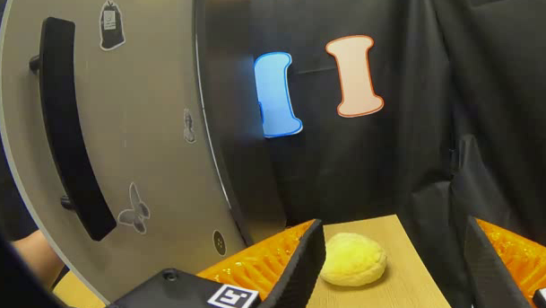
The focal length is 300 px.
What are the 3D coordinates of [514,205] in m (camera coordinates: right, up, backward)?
(0.599, -0.190, -0.556)

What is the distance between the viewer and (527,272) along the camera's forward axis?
0.067m

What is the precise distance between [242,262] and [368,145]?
0.875m

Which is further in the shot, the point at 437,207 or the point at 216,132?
the point at 437,207

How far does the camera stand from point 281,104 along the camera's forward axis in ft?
2.955

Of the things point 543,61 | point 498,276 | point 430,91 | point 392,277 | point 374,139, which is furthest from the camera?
point 374,139

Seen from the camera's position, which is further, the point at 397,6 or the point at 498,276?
the point at 397,6

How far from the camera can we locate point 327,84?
90.3 cm

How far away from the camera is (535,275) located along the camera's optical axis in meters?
0.064

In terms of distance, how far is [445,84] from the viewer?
745 mm

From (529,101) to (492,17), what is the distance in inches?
10.53

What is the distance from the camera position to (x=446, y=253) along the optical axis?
80.4cm

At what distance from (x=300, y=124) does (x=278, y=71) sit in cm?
20.2

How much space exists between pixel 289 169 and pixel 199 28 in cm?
66.8

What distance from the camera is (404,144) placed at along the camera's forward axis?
0.888 m

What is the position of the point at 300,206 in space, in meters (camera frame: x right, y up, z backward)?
(0.087, -0.209, -1.005)

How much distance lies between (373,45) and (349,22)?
0.410 feet

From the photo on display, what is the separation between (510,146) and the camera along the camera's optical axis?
52.9cm

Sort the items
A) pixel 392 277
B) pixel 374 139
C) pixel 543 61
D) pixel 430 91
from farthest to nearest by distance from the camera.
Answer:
pixel 374 139, pixel 430 91, pixel 392 277, pixel 543 61

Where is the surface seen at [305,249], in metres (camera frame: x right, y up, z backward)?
(0.011, -0.050, -0.129)

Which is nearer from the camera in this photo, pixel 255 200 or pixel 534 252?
pixel 534 252

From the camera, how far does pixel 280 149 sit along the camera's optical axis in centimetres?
97.2
